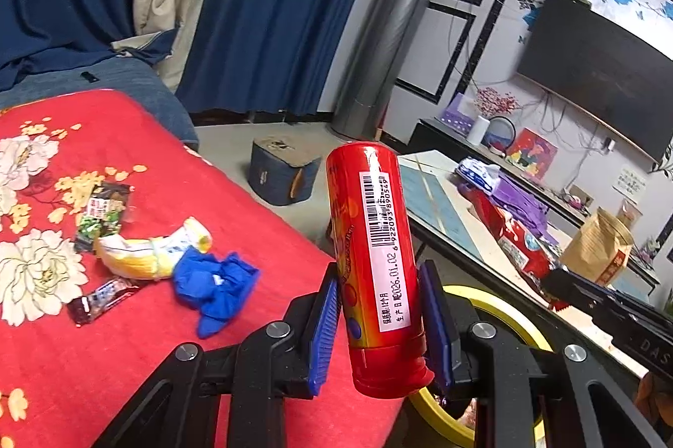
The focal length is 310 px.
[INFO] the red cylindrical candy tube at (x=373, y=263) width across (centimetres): 3
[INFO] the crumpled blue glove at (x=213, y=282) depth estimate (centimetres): 20
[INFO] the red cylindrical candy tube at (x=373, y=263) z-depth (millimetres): 102
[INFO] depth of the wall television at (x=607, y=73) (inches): 59
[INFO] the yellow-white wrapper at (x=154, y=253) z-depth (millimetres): 188
